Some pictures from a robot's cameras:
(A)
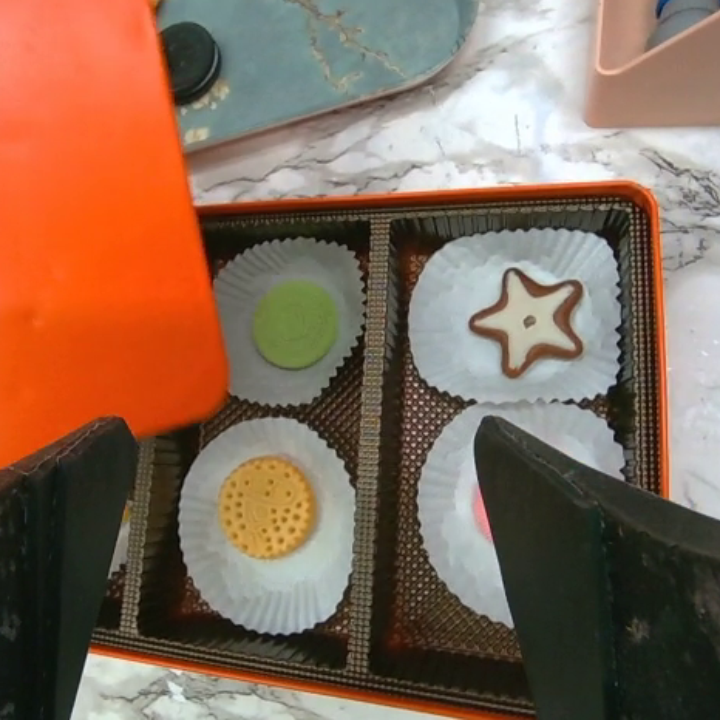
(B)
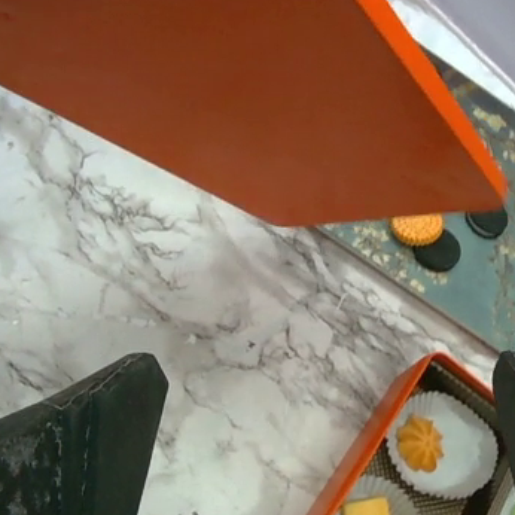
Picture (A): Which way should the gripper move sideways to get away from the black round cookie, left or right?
Right

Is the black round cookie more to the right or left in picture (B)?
Right

